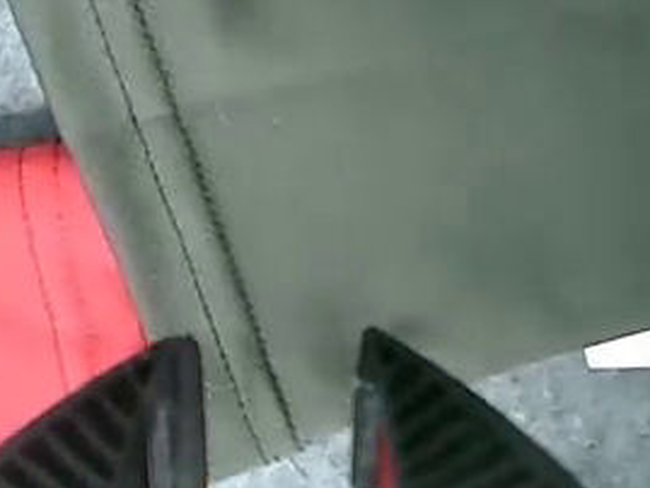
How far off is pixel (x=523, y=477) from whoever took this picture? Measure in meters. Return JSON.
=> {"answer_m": 0.113}
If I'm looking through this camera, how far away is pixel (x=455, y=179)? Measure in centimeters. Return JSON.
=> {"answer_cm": 20.0}
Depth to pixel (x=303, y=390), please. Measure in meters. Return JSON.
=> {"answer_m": 0.218}
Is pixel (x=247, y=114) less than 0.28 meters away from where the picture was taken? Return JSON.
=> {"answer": true}
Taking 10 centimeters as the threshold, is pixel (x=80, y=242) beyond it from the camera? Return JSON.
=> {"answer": true}
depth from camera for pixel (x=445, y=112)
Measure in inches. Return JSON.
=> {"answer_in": 7.6}
